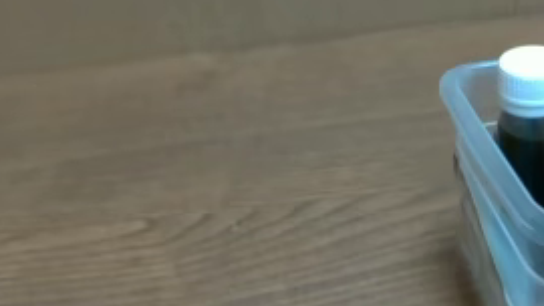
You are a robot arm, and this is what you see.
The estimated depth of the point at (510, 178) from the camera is 24.1cm.
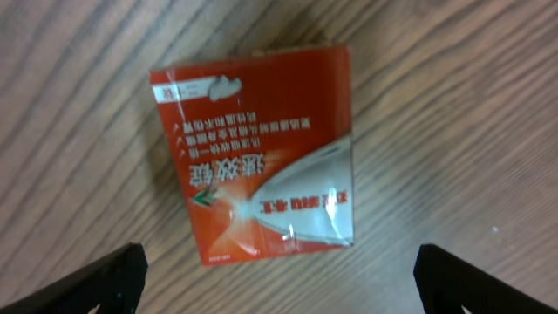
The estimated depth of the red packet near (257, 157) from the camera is 11.1cm.
